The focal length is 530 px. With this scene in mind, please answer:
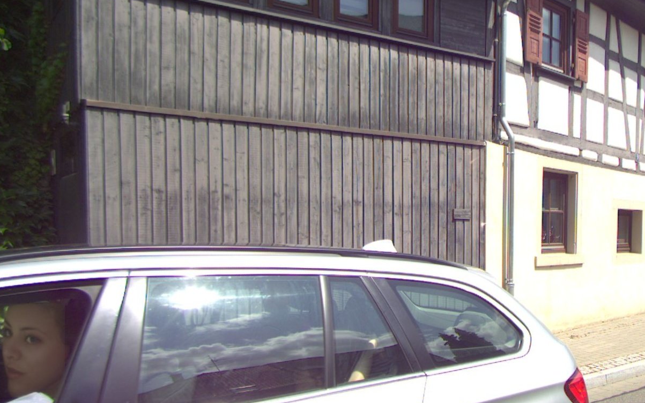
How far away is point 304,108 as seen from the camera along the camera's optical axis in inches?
227

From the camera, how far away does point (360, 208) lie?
5.88 meters

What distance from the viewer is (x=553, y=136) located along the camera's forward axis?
7708 mm

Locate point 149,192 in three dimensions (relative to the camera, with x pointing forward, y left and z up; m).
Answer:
(5.06, 1.54, 0.07)

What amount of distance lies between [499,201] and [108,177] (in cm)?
452

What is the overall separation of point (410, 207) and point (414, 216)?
0.11 m

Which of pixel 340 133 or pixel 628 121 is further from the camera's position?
pixel 628 121

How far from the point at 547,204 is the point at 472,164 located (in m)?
1.90

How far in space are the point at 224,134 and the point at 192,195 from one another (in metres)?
0.65

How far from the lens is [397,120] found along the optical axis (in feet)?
20.4

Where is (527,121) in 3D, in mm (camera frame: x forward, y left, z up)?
(7360, -2939, 1107)

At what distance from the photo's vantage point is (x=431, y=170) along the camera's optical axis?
6215 mm

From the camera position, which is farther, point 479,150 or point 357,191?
point 479,150

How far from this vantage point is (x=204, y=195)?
522 cm

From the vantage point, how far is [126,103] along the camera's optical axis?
5.03 meters

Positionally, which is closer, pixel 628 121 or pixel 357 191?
pixel 357 191

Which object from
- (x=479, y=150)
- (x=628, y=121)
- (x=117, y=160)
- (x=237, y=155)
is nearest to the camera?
(x=117, y=160)

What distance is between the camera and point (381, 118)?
612 cm

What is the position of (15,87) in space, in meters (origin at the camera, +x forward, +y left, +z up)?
(6.48, 3.35, 1.19)

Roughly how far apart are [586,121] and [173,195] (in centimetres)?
660

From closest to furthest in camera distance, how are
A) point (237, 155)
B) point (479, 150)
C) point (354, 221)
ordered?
point (237, 155)
point (354, 221)
point (479, 150)

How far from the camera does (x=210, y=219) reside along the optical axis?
17.1 ft

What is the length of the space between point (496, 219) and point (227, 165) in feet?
11.4
